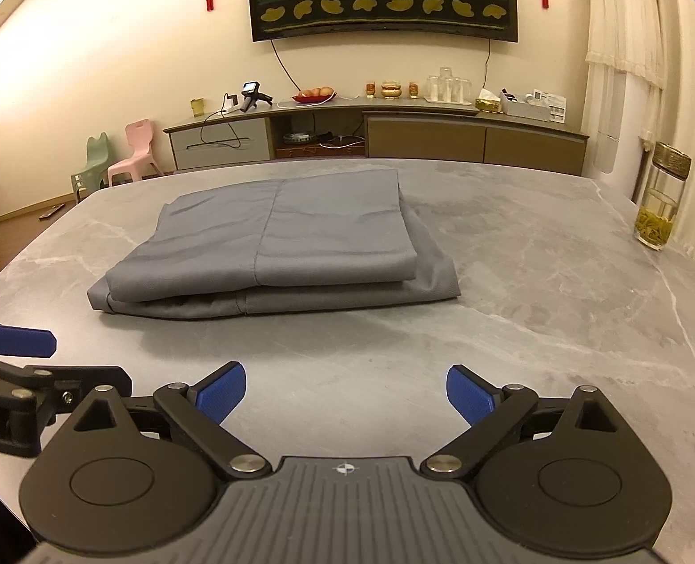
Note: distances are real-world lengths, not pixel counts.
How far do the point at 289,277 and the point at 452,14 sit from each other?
5.843 ft

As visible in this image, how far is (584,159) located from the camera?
1.399 meters

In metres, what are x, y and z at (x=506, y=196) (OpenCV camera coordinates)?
(0.242, -0.131, 0.456)

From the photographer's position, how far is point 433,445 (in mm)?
175

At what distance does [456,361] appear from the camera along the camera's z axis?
22.5 cm

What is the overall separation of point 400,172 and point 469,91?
1402mm

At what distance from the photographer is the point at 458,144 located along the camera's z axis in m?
1.440

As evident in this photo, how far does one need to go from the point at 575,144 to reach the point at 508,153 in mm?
404

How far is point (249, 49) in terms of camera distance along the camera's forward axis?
1.521m

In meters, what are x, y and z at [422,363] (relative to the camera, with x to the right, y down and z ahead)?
(0.053, 0.057, 0.225)

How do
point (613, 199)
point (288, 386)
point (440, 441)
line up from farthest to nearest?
point (613, 199) → point (288, 386) → point (440, 441)

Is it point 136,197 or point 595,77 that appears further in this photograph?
point 595,77

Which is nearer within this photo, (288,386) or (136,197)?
(288,386)

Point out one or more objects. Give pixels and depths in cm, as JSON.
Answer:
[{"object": "green chair", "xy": [94, 166], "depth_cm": 177.0}, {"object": "long TV cabinet", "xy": [375, 133], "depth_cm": 146.5}, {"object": "pink chair", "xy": [136, 152], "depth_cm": 188.6}]

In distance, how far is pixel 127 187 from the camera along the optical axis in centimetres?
65.1

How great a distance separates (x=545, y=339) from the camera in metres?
0.232

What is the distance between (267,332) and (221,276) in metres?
0.058

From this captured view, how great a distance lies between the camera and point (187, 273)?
0.244 metres
